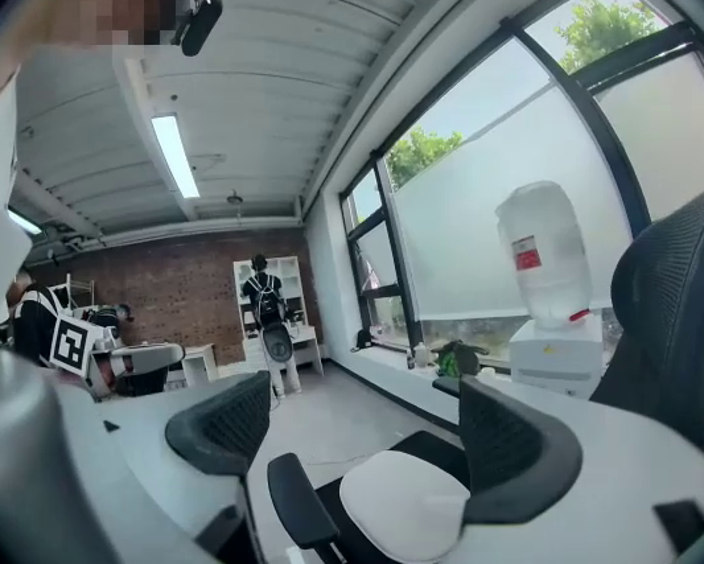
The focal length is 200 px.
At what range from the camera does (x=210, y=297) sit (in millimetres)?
2768

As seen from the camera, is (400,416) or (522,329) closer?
(522,329)

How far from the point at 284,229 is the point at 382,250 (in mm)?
2009

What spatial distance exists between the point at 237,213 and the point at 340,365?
3.151m

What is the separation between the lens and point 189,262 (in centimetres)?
267.7

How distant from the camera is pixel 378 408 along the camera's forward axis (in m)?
1.727

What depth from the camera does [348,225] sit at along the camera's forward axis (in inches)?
109.29

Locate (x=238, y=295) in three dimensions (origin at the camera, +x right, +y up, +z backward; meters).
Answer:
(-1.758, -0.209, -2.868)

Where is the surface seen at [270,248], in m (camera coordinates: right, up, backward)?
(-1.408, 0.563, -3.277)

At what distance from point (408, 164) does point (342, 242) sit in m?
1.367

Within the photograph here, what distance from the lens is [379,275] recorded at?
2476 millimetres

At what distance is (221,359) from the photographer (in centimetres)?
269.1

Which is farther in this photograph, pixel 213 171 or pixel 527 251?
pixel 213 171

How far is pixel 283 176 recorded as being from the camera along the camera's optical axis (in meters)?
2.557

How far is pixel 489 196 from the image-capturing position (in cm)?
109.4

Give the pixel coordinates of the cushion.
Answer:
(404, 506)

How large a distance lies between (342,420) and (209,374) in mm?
1885

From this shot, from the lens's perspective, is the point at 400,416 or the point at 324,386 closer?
the point at 400,416
